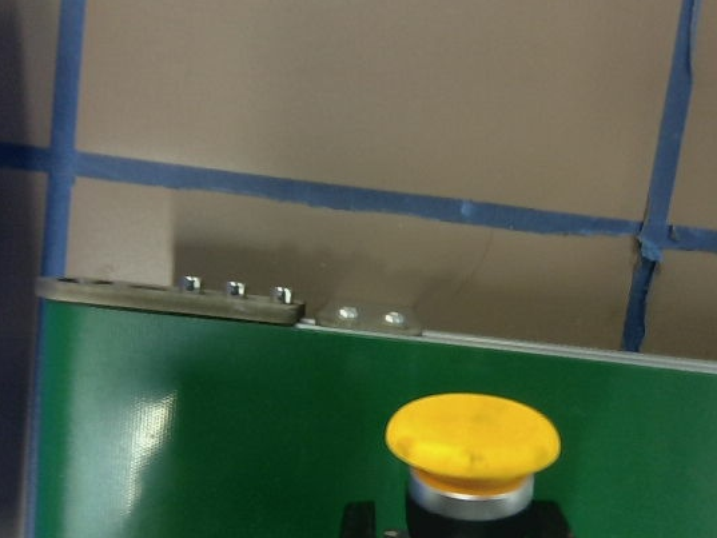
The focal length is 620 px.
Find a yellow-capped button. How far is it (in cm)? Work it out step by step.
Position in the image: (470, 442)
Opposite edges: (387, 443), (560, 443)
Size in the image = 560 - 387 = 173 px
Real size ≈ 4.0 cm
Distance from the camera = focal length * real size / size in the image = 620 * 4.0 / 173 = 14.3 cm
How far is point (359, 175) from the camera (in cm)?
25.3
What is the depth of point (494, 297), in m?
0.26
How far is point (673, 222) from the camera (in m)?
0.26
